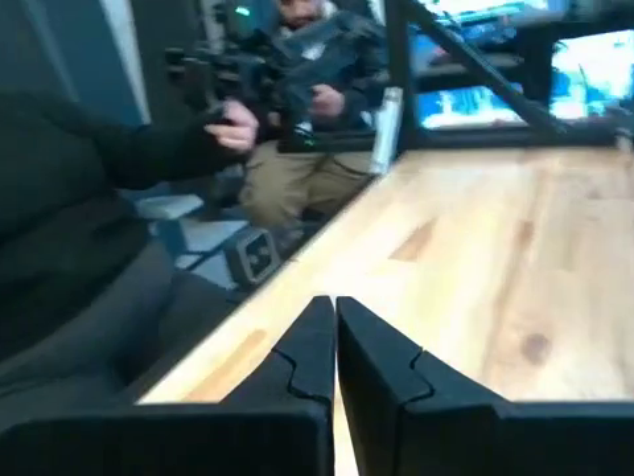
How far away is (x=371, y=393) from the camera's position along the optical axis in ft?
0.238

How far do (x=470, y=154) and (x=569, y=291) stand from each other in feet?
1.305

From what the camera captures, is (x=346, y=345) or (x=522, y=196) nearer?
(x=346, y=345)

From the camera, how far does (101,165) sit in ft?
1.928

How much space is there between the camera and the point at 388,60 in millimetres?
710

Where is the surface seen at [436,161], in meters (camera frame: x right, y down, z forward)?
(0.193, -0.123, 0.702)

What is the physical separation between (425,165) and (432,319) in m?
0.392

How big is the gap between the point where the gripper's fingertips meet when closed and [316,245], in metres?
0.397

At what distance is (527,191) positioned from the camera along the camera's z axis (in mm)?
541

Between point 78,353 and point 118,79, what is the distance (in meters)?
0.719

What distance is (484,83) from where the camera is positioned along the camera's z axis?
2.184 feet

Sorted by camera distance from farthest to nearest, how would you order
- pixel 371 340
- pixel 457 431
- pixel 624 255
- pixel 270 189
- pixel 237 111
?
pixel 270 189, pixel 237 111, pixel 624 255, pixel 371 340, pixel 457 431

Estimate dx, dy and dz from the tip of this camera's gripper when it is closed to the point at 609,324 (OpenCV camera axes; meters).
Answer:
(0.203, 0.044, 0.203)

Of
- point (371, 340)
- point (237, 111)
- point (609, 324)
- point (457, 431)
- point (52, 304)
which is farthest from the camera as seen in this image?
point (237, 111)

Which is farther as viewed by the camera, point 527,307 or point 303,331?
point 527,307

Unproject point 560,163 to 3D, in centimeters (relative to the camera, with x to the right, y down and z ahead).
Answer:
(33.5, -10.3, 60.0)

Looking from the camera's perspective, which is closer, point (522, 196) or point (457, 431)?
point (457, 431)

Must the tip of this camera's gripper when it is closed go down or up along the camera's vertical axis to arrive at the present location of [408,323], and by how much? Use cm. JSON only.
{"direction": "down", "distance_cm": 5.1}

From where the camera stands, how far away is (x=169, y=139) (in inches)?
23.93

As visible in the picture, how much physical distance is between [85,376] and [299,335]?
52.4 cm

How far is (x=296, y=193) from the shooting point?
4.482 feet

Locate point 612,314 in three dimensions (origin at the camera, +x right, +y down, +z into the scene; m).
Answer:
(0.217, 0.056, 0.322)

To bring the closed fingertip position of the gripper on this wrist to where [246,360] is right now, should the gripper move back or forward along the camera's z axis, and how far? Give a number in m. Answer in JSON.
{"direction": "forward", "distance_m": 0.235}

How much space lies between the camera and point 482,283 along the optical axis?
0.384 m

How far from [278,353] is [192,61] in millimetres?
564

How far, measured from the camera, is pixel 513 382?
0.281m

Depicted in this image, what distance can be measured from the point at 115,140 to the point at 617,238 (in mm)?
623
